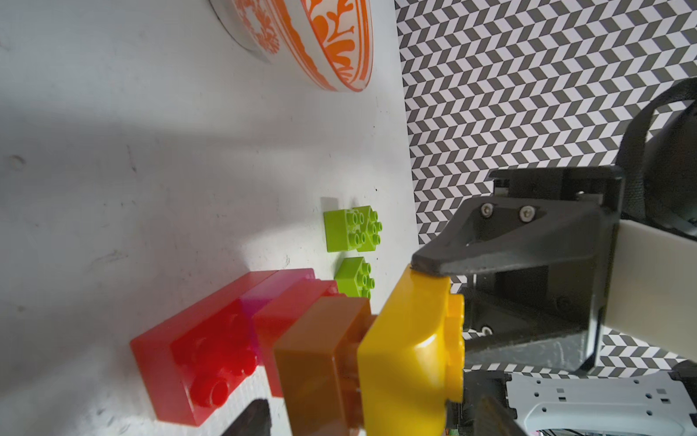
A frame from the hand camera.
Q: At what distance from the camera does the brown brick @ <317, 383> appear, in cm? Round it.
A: Somewhere near 8 centimeters.
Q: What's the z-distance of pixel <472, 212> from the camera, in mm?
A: I'd estimate 150 millimeters.
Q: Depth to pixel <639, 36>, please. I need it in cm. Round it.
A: Close to 53 centimeters.
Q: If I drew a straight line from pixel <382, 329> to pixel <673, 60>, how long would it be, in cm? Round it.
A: It's about 77 centimeters.
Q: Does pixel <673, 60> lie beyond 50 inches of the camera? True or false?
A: False
